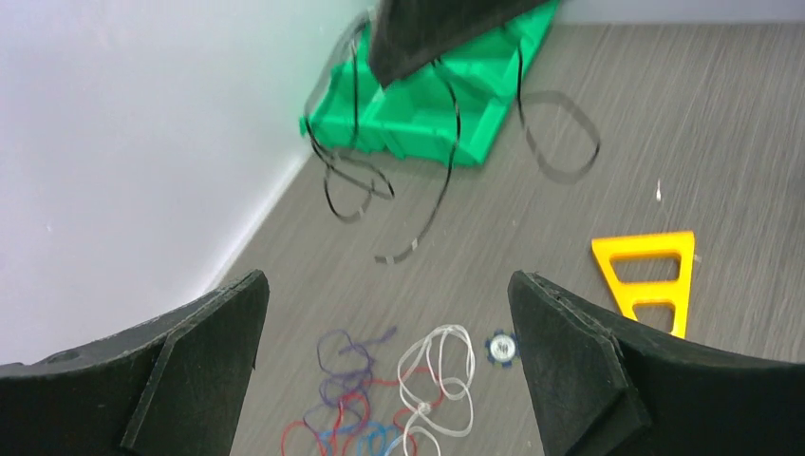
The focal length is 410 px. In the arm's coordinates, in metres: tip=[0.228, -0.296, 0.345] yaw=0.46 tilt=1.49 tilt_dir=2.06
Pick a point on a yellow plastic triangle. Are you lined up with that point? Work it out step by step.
Yellow plastic triangle: at (666, 244)
Where the gripper would land if lowered straight down: (534, 427)
Offset right in the picture ≈ 0.167 m
Offset up in the picture ≈ 0.156 m
Picture right, in the arm's axes = (cos(yaw), sin(yaw)) = (cos(0.46), sin(0.46)) = (0.896, 0.444)
Picture up, in the arm's axes = (-sin(yaw), cos(yaw)) = (-0.444, 0.896)
Move = offset right * picture right + offset up * picture up = 0.167 * (0.896, 0.444) + 0.156 * (-0.444, 0.896) = (0.080, 0.214) m
Goal = tip + move = (0.228, -0.296) + (0.080, 0.214) = (0.308, -0.082) m
Distance to move = sqrt(0.080^2 + 0.214^2) = 0.228 m
Lined up (within 0.02 m)? 0.228 >= 0.02, so no
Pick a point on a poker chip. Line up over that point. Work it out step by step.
Poker chip: at (501, 347)
Where the gripper would land if lowered straight down: (534, 427)
Offset right in the picture ≈ -0.019 m
Offset up in the picture ≈ 0.081 m
Picture right, in the arm's axes = (cos(yaw), sin(yaw)) = (cos(0.46), sin(0.46)) = (0.896, 0.444)
Picture up, in the arm's axes = (-sin(yaw), cos(yaw)) = (-0.444, 0.896)
Move = offset right * picture right + offset up * picture up = -0.019 * (0.896, 0.444) + 0.081 * (-0.444, 0.896) = (-0.053, 0.064) m
Goal = tip + move = (0.228, -0.296) + (-0.053, 0.064) = (0.175, -0.232) m
Distance to move = sqrt((-0.053)^2 + 0.064^2) = 0.083 m
Lined up before the move (within 0.02 m)? 0.083 >= 0.02, so no
